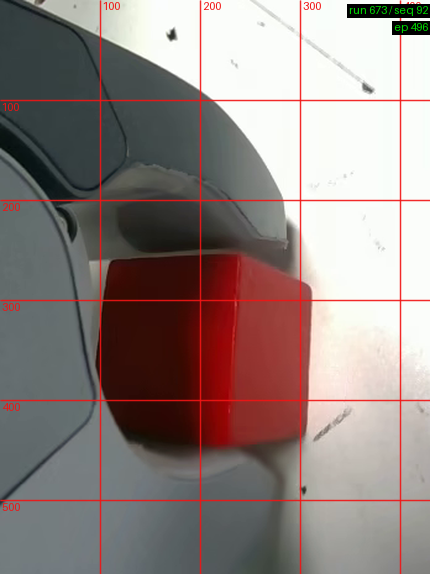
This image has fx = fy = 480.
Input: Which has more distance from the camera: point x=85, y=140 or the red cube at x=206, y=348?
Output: The red cube at x=206, y=348.
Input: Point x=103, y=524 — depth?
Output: 2.6 in.
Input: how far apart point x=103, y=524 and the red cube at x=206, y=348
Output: 1.7 in.
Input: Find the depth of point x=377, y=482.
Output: 4.7 in.
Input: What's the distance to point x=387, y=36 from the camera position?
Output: 5.3 in.
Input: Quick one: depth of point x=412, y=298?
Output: 4.7 in.
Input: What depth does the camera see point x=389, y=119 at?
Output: 5.1 in.
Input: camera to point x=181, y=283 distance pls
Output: 4.3 in.
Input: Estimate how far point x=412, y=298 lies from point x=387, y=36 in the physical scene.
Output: 3.1 in.
